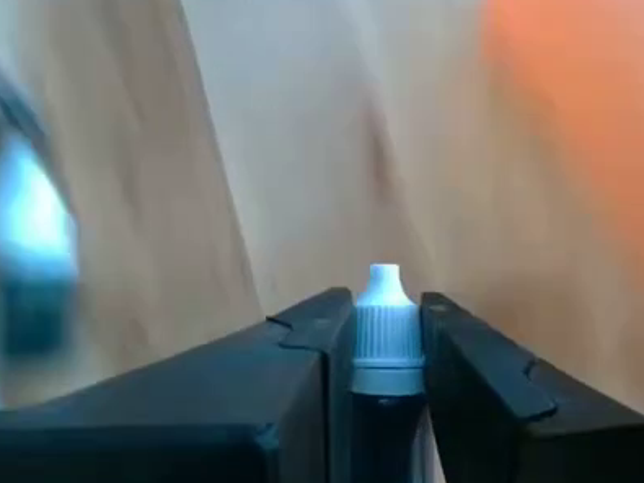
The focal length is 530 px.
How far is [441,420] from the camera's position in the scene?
88mm

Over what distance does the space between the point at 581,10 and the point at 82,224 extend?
0.144 meters

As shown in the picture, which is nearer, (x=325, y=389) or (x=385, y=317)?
(x=325, y=389)

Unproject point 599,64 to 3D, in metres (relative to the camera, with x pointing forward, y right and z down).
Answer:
(0.141, 0.076, -0.049)

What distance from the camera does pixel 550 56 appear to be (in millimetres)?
141

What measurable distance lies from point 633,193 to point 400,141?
0.065m

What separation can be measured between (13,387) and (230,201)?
0.067 m

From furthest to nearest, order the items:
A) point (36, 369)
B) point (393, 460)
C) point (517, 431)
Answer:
1. point (36, 369)
2. point (393, 460)
3. point (517, 431)

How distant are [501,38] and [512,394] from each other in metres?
0.110

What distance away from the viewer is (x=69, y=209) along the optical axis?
5.21 inches

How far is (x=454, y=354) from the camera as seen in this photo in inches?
3.12

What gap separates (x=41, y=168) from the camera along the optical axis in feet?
0.434

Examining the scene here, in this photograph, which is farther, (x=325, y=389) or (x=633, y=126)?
(x=633, y=126)

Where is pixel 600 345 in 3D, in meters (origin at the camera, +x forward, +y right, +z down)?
(0.136, 0.073, 0.027)

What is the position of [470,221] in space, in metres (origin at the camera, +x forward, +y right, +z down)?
(0.137, 0.039, -0.005)

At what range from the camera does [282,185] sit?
0.445 feet

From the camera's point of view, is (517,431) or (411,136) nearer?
(517,431)

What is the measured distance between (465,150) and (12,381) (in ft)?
0.412

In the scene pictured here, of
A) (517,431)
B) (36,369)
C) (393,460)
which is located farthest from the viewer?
(36,369)

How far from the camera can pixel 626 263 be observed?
138mm

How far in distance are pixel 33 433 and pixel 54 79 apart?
4.82 inches

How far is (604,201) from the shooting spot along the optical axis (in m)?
0.139

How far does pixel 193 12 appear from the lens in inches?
5.45
